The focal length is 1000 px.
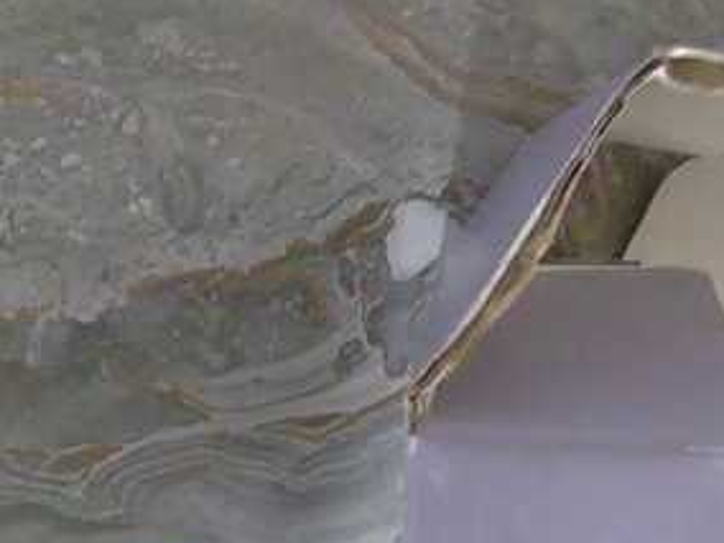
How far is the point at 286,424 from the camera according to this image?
0.249m

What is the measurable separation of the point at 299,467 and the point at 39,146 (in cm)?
9.6

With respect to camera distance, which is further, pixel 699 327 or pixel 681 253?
pixel 681 253

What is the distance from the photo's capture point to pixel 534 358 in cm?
13.0

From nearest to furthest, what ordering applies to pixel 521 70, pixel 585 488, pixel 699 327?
pixel 585 488 → pixel 699 327 → pixel 521 70

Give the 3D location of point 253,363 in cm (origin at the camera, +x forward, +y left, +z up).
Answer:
(24.7, 2.5, -2.2)

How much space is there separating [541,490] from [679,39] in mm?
167

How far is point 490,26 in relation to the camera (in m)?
0.239

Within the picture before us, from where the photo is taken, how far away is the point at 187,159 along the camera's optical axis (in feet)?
0.794

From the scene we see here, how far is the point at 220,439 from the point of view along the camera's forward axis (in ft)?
0.817

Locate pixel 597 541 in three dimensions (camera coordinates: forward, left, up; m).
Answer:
(0.105, -0.025, -0.029)

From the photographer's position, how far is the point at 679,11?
23.8cm

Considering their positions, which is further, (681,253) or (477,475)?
(681,253)

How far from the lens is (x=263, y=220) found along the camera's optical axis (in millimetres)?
243

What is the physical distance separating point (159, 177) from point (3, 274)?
41 mm

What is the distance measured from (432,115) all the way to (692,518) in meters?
0.154

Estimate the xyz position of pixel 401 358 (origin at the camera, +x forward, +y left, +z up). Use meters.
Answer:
(0.247, -0.010, -0.021)

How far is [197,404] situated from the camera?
24.8 cm

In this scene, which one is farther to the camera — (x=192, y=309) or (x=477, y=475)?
(x=192, y=309)

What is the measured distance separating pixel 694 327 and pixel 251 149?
0.127 m

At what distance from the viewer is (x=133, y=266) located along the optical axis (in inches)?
9.63

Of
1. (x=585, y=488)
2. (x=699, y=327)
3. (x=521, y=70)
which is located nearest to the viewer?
(x=585, y=488)

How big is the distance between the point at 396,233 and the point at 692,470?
0.485 ft
